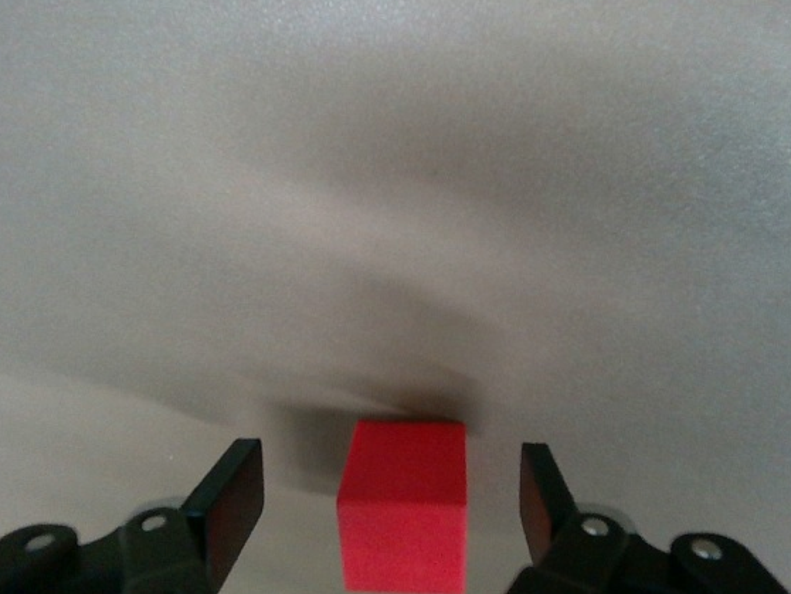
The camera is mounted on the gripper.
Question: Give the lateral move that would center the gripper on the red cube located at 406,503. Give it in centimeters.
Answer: right: 0.6

